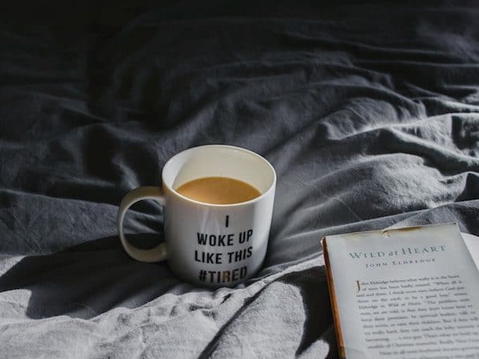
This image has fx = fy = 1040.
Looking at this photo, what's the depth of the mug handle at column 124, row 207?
77.4 cm
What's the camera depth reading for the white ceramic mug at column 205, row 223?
73.6 cm
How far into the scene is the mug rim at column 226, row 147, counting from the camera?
79.8 cm
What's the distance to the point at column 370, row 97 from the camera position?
95.2 cm
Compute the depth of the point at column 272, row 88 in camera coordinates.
97.6 cm
